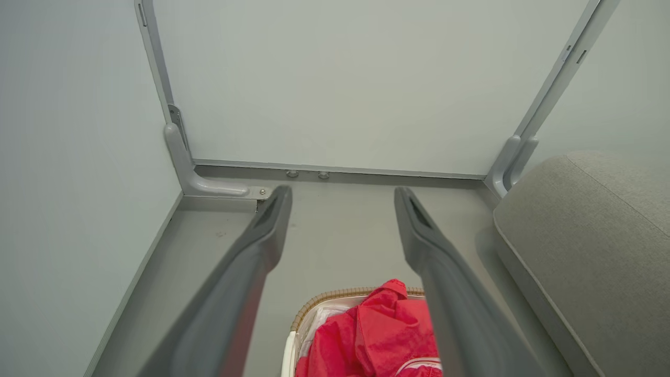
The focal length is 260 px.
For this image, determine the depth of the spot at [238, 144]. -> Maybe 0.686 meters.
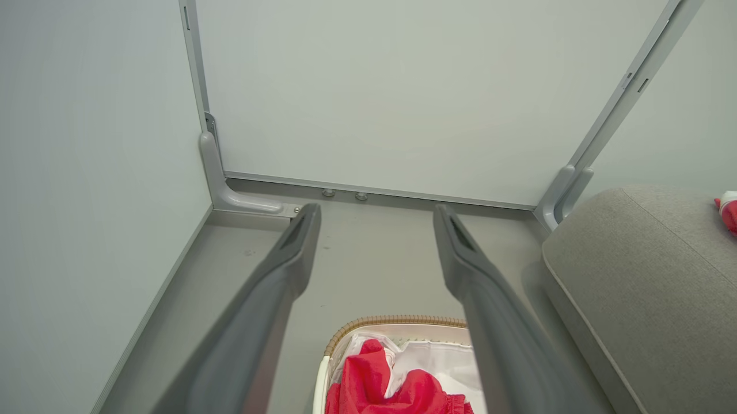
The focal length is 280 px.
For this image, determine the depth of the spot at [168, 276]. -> Maybe 0.468 meters.
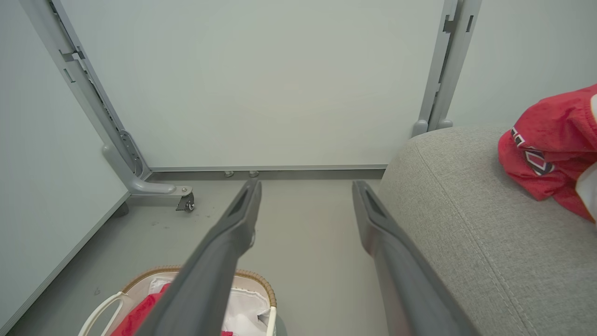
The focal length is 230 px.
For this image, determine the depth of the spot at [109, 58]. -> Maybe 0.622 meters.
